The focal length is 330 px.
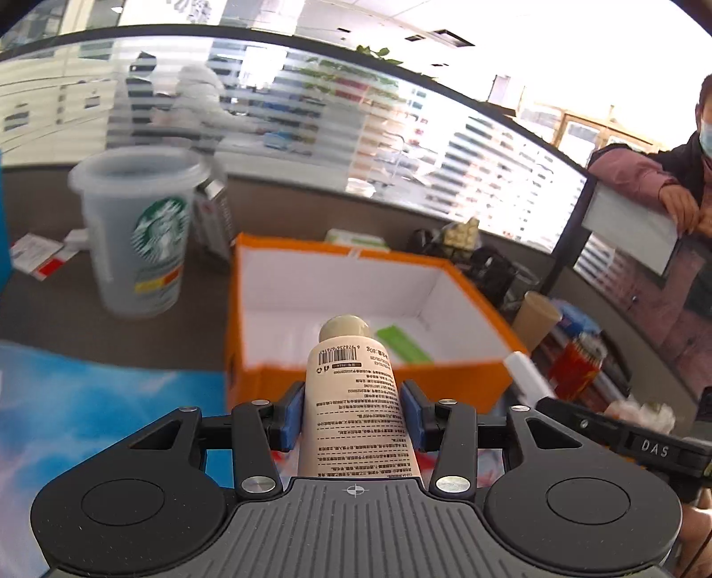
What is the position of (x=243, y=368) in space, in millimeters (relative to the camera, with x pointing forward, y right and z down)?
(205, -75, 40)

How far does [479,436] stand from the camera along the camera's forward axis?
91 mm

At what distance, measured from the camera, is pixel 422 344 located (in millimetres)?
461

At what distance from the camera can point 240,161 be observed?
1.410ft

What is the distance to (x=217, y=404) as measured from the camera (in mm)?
284

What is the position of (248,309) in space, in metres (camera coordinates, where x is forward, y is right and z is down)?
(0.404, -0.138, 0.004)

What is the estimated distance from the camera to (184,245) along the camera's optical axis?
346 mm

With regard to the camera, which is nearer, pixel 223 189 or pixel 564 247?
pixel 223 189

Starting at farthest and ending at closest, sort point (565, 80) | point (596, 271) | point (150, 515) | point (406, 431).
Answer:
point (565, 80) → point (596, 271) → point (406, 431) → point (150, 515)

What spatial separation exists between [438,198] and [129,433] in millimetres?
551

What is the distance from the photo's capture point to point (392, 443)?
0.11 m

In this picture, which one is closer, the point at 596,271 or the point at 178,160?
the point at 178,160

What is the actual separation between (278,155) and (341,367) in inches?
16.06

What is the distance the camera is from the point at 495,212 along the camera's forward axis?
1.913ft

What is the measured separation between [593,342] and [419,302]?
0.27 metres

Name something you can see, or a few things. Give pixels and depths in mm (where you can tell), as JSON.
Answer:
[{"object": "blue sheet", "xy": [89, 400], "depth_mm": 225}, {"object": "orange box", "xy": [276, 373], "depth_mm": 211}, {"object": "cream tube", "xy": [357, 390], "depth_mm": 123}, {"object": "person", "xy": [680, 177]}]

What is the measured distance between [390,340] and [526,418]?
14.22 inches

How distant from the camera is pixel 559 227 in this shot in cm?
64.0
